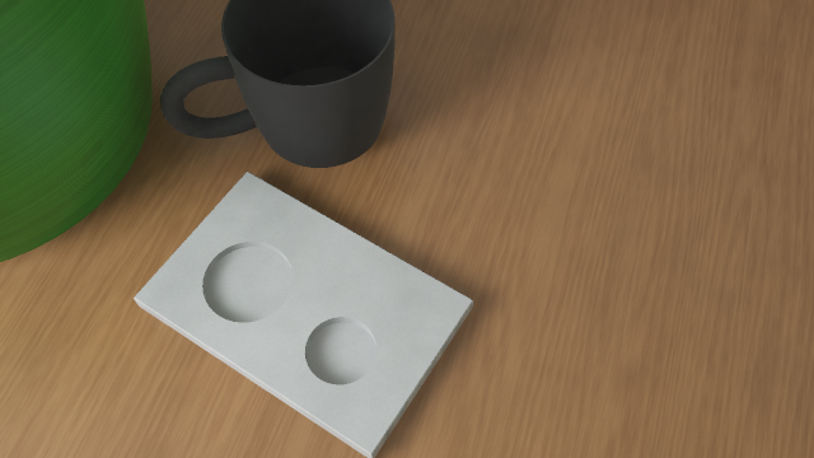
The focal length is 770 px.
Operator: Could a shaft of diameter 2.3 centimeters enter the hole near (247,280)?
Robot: Yes.
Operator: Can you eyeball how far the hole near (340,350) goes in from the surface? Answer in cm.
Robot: 0.6
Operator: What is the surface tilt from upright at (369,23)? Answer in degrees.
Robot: 4
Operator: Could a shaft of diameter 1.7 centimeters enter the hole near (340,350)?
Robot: Yes.
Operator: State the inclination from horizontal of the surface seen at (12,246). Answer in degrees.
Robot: 75
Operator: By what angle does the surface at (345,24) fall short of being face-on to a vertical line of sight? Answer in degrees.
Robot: 85
